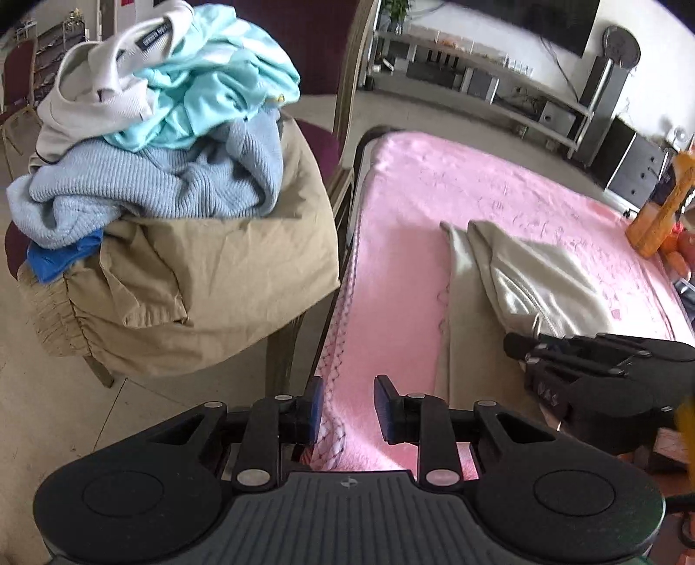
Measure the straight-line distance from the spot at (314, 58) to the spot at (366, 296).
A) 13.3 cm
B) 38.0 cm
C) 22.5 cm
B)
Looking at this photo, what's the depth of the spot at (366, 296)?
A) 18.0 cm
B) 29.4 cm
C) 78.4 cm
D) 48.0 cm
B)
How far from the camera would you say the spot at (517, 387) is?
A) 14.9 cm
B) 24.9 cm
C) 8.9 cm
B)
What depth would a depth sensor at the camera report for the spot at (491, 73)?
A) 103.5 cm
B) 167.7 cm
B)
distance camera the spot at (453, 244)
A) 17.2 cm
B) 32.9 cm
B)
